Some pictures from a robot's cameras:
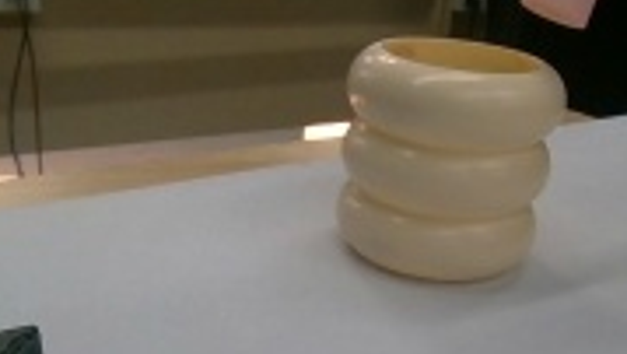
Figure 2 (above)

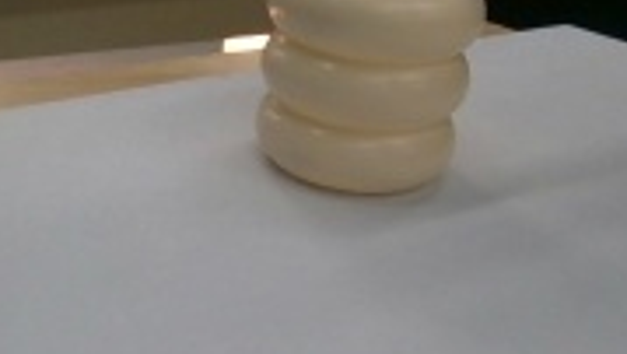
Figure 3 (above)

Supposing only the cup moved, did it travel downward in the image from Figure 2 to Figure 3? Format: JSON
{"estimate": "no"}

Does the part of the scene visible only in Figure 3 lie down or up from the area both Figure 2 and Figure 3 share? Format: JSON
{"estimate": "down"}

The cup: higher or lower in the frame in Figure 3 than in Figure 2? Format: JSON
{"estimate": "higher"}

